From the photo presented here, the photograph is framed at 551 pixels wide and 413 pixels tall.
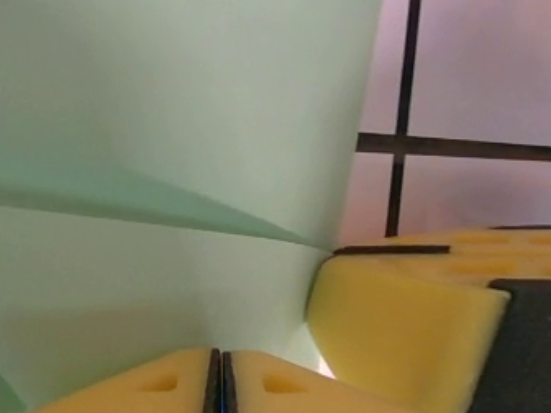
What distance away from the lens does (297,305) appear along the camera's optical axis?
0.420 ft

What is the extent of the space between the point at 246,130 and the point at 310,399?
0.051m

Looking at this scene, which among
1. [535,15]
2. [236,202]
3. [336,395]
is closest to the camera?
[336,395]

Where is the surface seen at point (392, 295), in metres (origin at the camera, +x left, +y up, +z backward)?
(-0.019, -0.014, -0.108)

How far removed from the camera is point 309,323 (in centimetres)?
13.0

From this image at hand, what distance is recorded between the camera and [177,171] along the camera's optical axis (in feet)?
0.347

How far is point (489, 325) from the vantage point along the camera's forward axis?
9.5 centimetres

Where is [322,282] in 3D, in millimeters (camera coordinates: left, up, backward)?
(-9, -14, -126)

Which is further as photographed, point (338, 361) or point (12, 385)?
point (338, 361)

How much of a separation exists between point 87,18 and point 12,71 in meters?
0.014

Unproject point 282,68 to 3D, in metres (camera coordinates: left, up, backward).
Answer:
(-0.001, 0.025, -0.116)

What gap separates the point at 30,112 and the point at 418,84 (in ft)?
0.276

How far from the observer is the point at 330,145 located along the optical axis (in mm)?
126

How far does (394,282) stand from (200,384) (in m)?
0.040

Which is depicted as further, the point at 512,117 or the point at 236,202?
the point at 512,117

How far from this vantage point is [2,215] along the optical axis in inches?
3.50

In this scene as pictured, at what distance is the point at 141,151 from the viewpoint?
0.101 metres

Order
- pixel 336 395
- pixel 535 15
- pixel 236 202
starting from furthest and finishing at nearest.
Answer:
pixel 535 15 > pixel 236 202 > pixel 336 395

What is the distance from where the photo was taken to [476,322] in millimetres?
95

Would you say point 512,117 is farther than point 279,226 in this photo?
Yes

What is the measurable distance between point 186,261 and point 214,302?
0.010 meters

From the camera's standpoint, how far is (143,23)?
0.319ft
